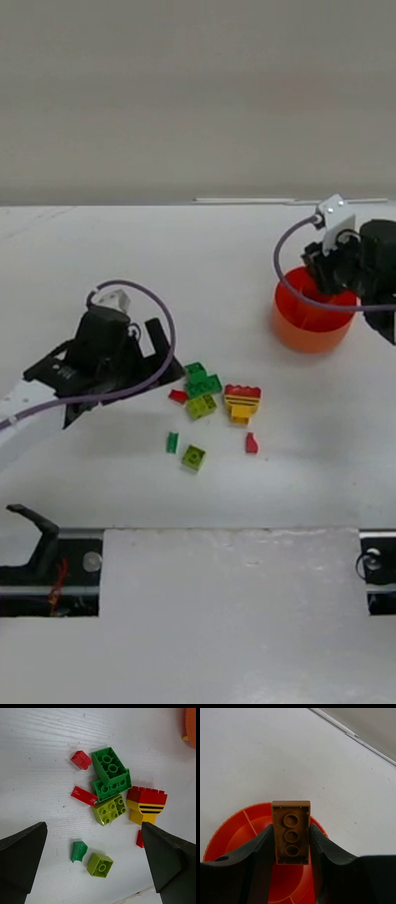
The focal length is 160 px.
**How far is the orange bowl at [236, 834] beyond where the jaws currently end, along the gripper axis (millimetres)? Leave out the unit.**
33

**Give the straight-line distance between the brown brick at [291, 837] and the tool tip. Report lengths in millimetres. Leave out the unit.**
10

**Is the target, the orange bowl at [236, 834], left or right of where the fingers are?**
left

